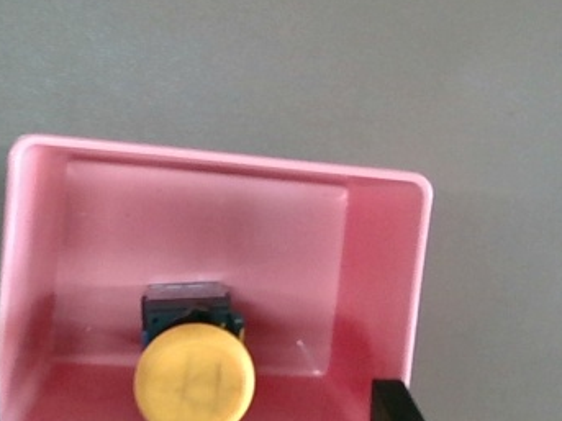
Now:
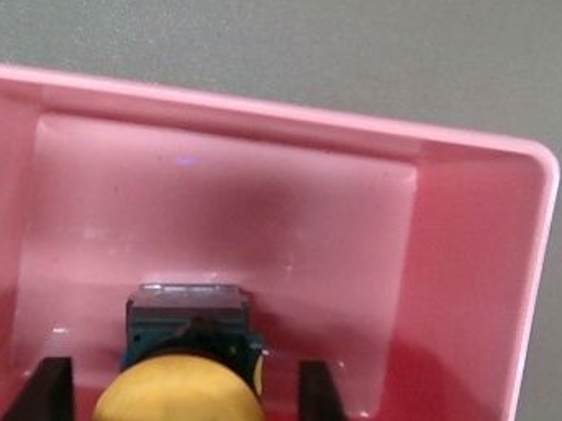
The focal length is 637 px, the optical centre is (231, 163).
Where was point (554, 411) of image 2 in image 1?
[455, 363]
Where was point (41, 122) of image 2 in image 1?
[69, 167]
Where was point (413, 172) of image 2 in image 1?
[344, 192]
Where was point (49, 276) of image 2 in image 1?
[78, 282]
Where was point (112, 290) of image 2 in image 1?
[125, 290]
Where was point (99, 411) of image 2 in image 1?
[142, 363]
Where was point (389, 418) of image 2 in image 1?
[335, 373]
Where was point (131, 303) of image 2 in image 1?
[146, 297]
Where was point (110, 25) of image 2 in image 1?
[118, 92]
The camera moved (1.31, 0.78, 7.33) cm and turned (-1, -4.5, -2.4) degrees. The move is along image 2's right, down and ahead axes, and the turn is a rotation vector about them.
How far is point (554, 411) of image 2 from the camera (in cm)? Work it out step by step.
Same point in image 1: (455, 363)
Lens distortion: small
Without the rotation = (455, 363) rotated by (1, 4.5, 2.4) degrees = (503, 367)
Disparity in x = 503 - 554 = -51 px
Pixels from centre = 503 - 231 = 272 px
Depth = (focal length × move right - pixels from centre × move ahead) / disparity = (637 × 1.31 - 272 × 7.33) / (-51) = (834.47 - 1993.76) / (-51) = -1159.29 / (-51) = 22.7 cm
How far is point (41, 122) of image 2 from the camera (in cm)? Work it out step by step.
Same point in image 1: (69, 167)
Lens distortion: small
Without the rotation = (69, 167) rotated by (1, 4.5, 2.4) degrees = (122, 150)
Disparity in x = 122 - 41 = 81 px
Pixels from centre = 122 - 231 = -109 px
Depth = (focal length × move right - pixels from centre × move ahead) / disparity = (637 × 1.31 - (-109) × 7.33) / 81 = (834.47 - (-798.97)) / 81 = 1633.44 / 81 = 20.2 cm
